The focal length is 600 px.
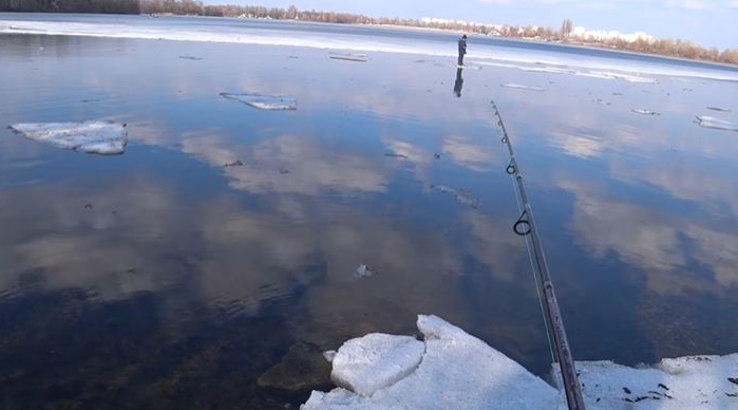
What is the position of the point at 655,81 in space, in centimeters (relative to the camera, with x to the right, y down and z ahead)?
(1579, -679, 3241)

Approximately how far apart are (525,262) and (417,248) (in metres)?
1.16

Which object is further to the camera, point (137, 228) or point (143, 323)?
point (137, 228)

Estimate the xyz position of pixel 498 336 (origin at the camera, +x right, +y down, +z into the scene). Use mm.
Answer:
(1065, 1076, 4873)

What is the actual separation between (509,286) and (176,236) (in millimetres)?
3421

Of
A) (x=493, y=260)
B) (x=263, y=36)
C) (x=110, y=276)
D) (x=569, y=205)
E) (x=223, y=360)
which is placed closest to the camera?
(x=223, y=360)

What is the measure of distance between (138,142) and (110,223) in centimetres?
369

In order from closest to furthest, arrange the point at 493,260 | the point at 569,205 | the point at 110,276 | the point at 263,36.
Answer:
the point at 110,276 < the point at 493,260 < the point at 569,205 < the point at 263,36

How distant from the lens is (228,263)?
5718mm

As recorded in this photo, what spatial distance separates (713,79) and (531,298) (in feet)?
135

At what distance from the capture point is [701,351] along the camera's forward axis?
491 centimetres

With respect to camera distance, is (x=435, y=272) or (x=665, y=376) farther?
(x=435, y=272)

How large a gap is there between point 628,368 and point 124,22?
53.1 meters

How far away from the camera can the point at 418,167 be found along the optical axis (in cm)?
952

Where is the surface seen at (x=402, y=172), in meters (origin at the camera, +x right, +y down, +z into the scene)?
(0.52, -0.50, 9.15)

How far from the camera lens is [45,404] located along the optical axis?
371 cm

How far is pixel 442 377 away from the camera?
162 inches

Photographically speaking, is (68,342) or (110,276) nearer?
(68,342)

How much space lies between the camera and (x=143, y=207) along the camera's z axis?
6978mm

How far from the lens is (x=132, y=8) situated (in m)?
73.1

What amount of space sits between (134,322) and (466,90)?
1705 centimetres

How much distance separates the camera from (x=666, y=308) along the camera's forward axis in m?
5.64

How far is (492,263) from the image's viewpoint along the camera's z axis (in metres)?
6.24
